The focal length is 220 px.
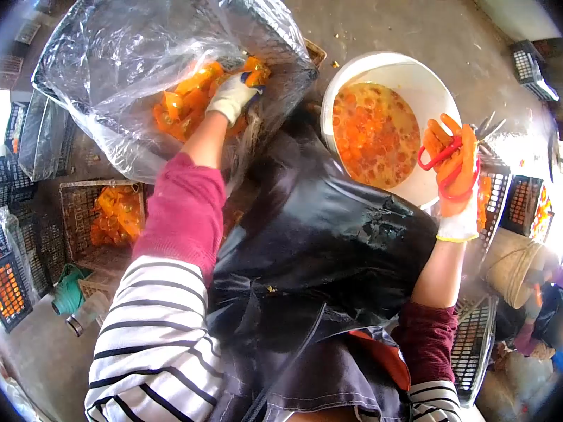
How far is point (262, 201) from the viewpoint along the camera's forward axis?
0.289m

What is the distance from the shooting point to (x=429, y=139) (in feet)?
0.880

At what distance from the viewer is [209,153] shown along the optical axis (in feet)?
0.958

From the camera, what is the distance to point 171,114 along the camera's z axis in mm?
362

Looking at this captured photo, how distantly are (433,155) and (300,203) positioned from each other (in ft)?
0.783

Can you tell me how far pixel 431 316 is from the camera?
0.232m

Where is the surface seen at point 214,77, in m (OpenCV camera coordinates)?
(-0.160, -0.321, 0.431)

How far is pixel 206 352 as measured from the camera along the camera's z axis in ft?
0.391

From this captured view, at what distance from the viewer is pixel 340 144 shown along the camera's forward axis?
47.1cm

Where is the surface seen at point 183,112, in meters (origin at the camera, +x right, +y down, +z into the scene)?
(-0.204, -0.205, 0.387)

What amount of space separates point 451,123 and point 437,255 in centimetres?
21.1

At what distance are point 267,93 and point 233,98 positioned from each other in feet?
0.339

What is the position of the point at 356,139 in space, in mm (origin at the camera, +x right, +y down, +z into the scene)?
(179, -170, 473)

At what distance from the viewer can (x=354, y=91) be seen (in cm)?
44.9

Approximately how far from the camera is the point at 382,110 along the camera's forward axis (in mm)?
457
